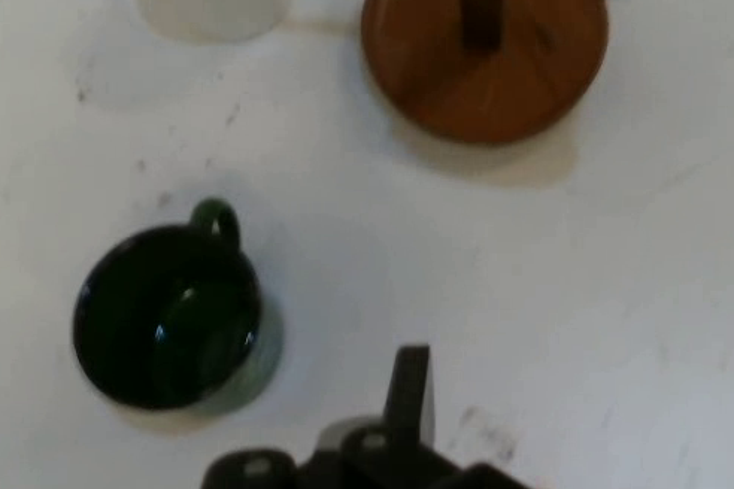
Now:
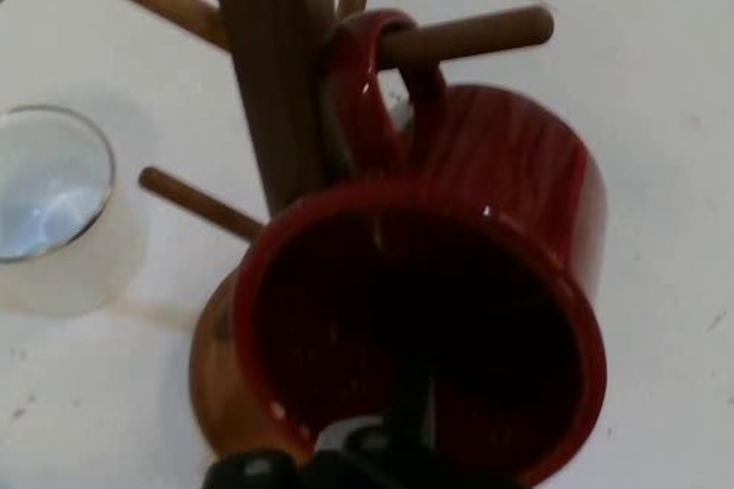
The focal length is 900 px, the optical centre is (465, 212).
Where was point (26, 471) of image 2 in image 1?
[249, 159]
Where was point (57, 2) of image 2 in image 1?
out of view
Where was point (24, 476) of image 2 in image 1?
[249, 163]
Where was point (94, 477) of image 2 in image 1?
[306, 155]
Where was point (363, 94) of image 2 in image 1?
out of view
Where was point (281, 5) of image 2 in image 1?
out of view
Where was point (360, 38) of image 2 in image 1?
out of view
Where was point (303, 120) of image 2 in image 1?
out of view
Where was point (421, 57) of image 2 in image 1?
out of view
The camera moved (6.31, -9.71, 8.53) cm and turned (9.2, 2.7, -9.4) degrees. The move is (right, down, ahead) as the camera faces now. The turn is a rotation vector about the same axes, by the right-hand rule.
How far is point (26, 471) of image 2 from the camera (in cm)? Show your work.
In image 1: (249, 159)
Lens distortion: small
Without the rotation = (249, 159) rotated by (-9.2, -2.7, 9.4) degrees = (203, 265)
Disparity in y = 265 − 471 = -206 px
Pixels from centre = 265 − 212 = 53 px
Depth = (focal length × move down − pixels from centre × move ahead) ÷ disparity = (900 × (-9.71) − 53 × 8.53) ÷ (-206) = (-8739 − 452.09) ÷ (-206) = -9191.09 ÷ (-206) = 44.6 cm
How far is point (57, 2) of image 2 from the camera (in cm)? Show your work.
In image 1: out of view, so can't triangulate
Estimated depth ≈ 60.2 cm
